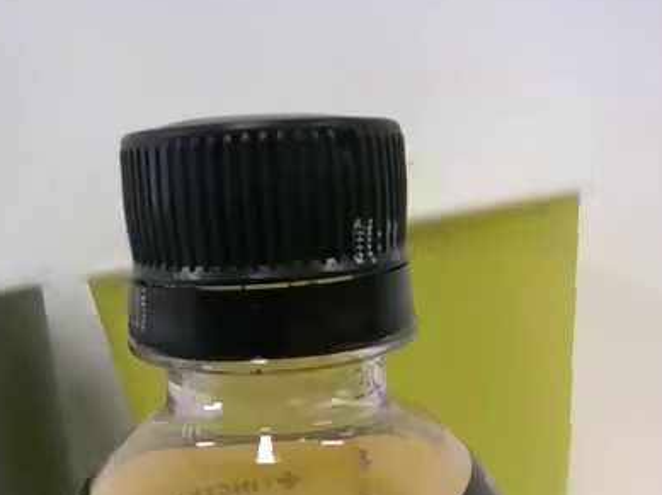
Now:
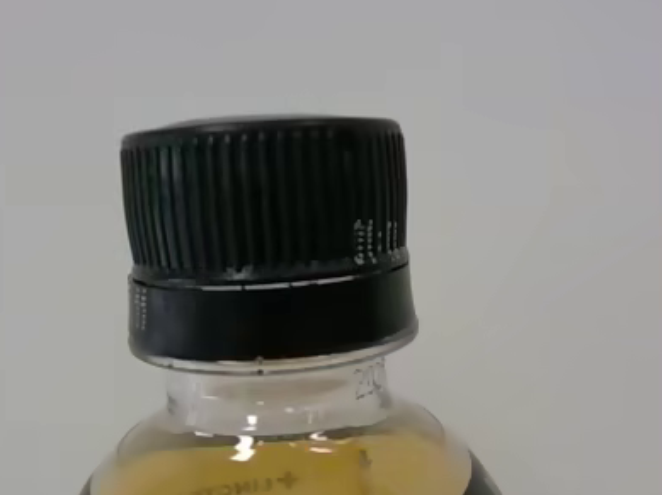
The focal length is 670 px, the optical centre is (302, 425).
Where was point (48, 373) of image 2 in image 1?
out of view
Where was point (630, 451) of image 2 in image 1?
out of view
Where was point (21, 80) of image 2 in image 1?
out of view
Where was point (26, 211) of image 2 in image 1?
out of view
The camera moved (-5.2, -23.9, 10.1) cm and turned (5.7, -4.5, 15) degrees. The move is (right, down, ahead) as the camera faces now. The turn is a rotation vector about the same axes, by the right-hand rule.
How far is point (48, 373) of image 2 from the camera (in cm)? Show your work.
Match in image 1: out of view, so can't triangulate
Estimated depth ≈ 27.8 cm
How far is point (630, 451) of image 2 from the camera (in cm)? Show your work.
Match in image 1: out of view, so can't triangulate
Estimated depth ≈ 24.5 cm
